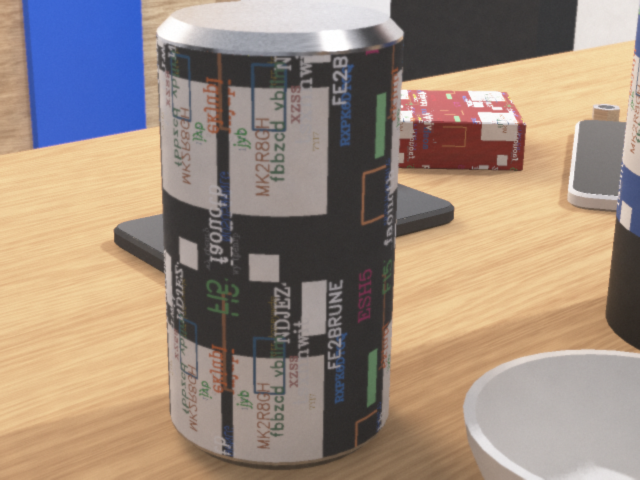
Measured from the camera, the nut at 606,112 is 28 inches away.
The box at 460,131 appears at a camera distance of 23 inches.
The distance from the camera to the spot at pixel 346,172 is 11 inches.
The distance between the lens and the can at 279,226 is 11 inches.
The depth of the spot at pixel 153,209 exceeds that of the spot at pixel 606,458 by 9 inches.
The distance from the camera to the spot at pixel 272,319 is 11 inches.
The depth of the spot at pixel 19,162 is 24 inches.
